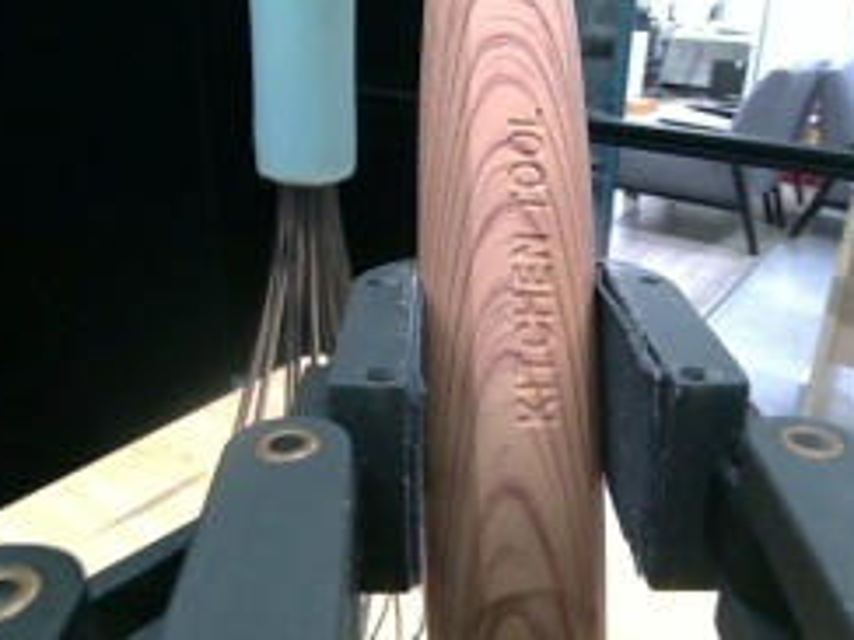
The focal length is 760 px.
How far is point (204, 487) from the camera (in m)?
0.534
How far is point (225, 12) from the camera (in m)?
1.321
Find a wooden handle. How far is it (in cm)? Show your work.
Position in the image: (512, 512)
Edge pixels: (425, 304), (590, 300)
Size in the image = sqrt((590 - 425)**2 + (304 - 300)**2) = 165 px
Actual size ~ 2.0 cm
Depth = focal length * actual size / size in the image = 760 * 2.0 / 165 = 9.2 cm
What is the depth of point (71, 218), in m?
1.197
